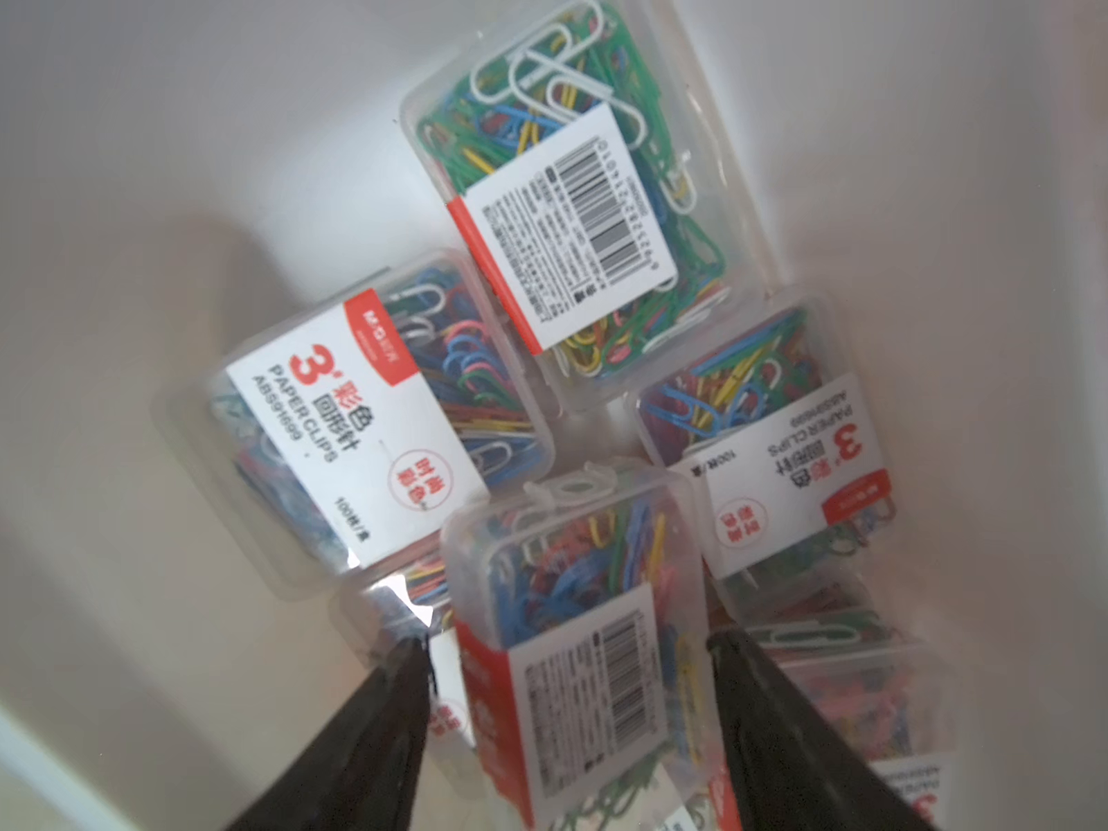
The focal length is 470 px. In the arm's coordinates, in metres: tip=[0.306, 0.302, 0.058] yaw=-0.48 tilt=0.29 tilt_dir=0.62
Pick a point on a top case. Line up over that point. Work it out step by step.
Top case: pixel (583, 575)
Going straight down, the gripper lands at: (570, 675)
Gap right in the picture ≈ 0.002 m
Gap up in the picture ≈ 0.022 m
Picture right, in the arm's axes = (cos(yaw), sin(yaw)) = (cos(-0.48), sin(-0.48)) = (0.887, -0.462)
Picture up, in the arm's axes = (-sin(yaw), cos(yaw)) = (0.462, 0.887)
Move = gap right × picture right + gap up × picture up = 0.002 × (0.887, -0.462) + 0.022 × (0.462, 0.887) = (0.012, 0.019) m
New position = tip + move = (0.306, 0.302) + (0.012, 0.019) = (0.318, 0.321) m
Length of the move = √(0.012² + 0.019²) = 0.022 m
Lined up to begin with (within 0.02 m)? 0.022 ≥ 0.02, so no
